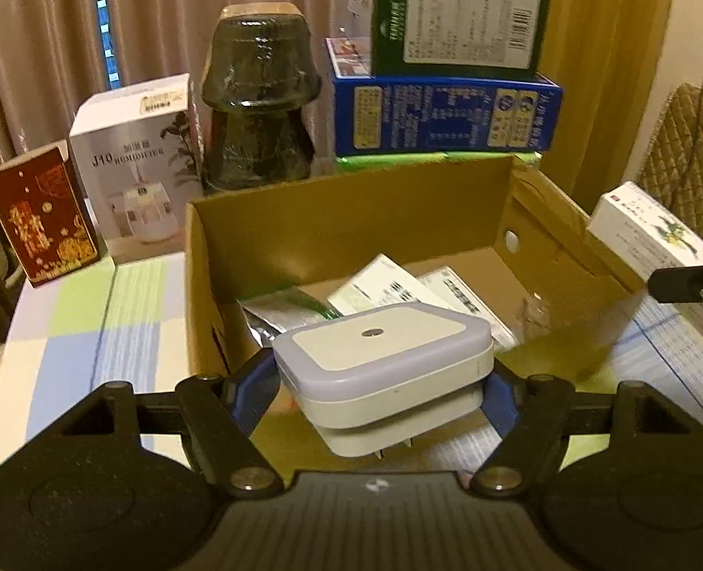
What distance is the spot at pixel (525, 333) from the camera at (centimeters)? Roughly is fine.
The depth is 40 cm.
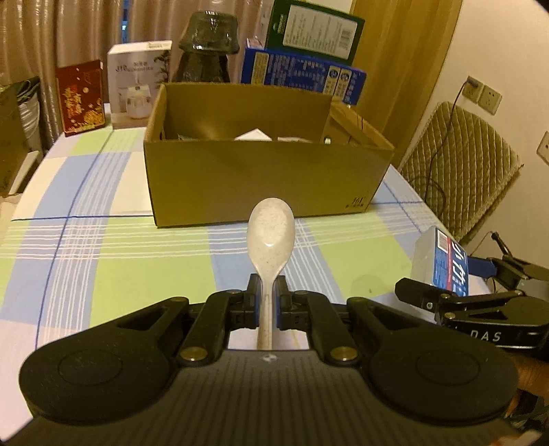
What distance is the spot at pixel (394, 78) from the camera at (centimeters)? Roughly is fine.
The depth is 74 cm.
